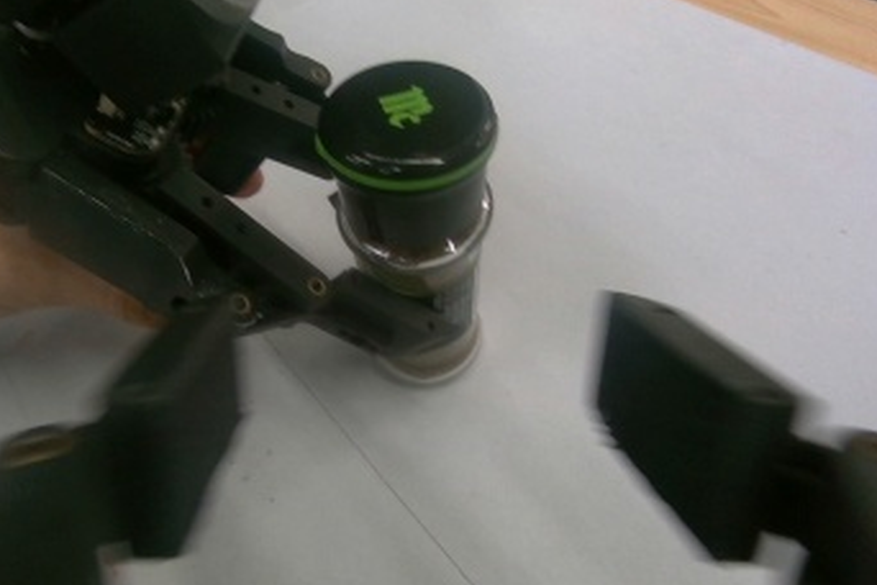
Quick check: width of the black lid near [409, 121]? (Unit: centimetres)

~3.9 centimetres.

